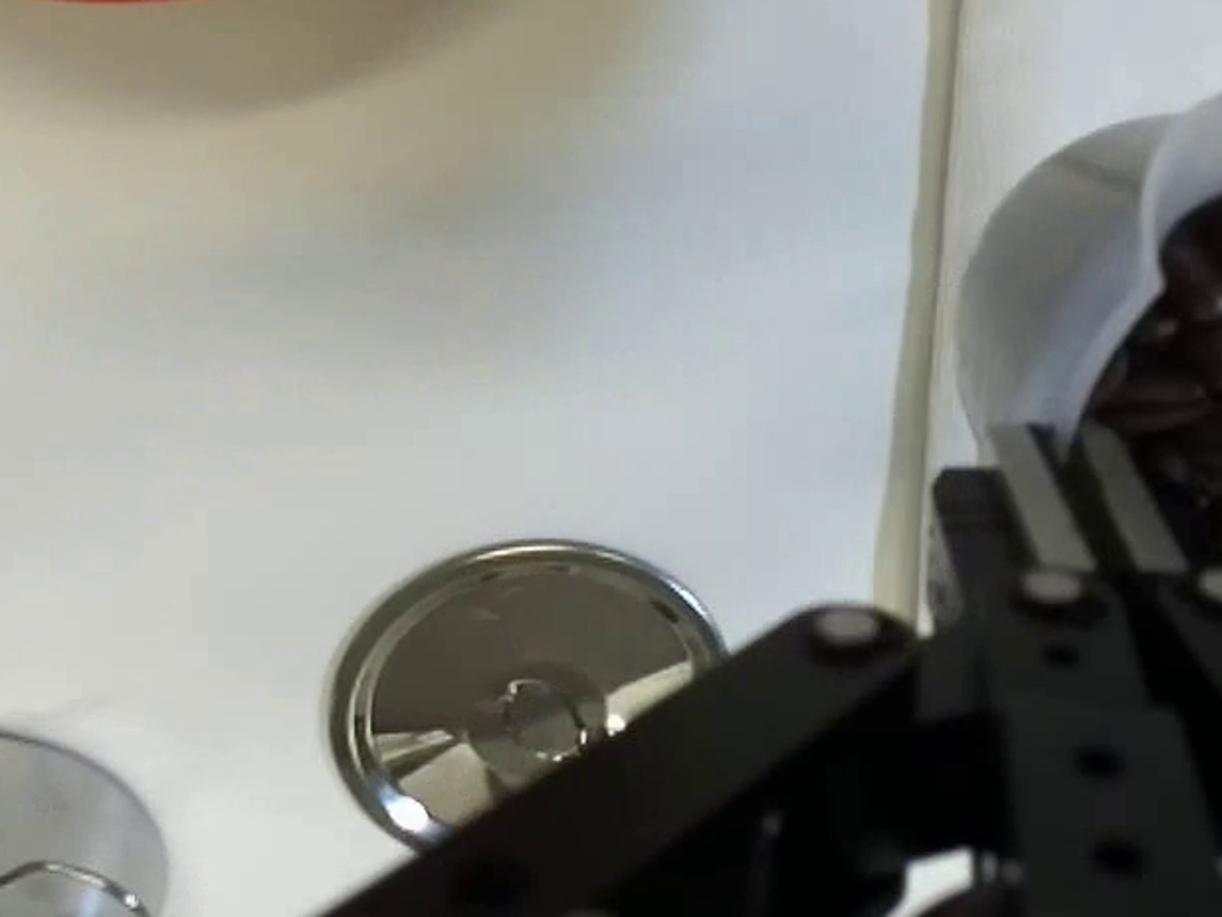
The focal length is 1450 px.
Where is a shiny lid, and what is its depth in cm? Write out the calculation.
Pixel: (527, 646)
Edges: (336, 760), (657, 570)
Apparent size = √((657 - 336)² + (760 - 570)²) = 373 px
Physical size ≈ 8.8 cm
Distance = focal length × physical size / apparent size = 1450 × 8.8 / 373 = 34.2 cm
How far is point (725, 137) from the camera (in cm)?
30.5
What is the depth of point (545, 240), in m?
0.31
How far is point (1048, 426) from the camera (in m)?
0.17
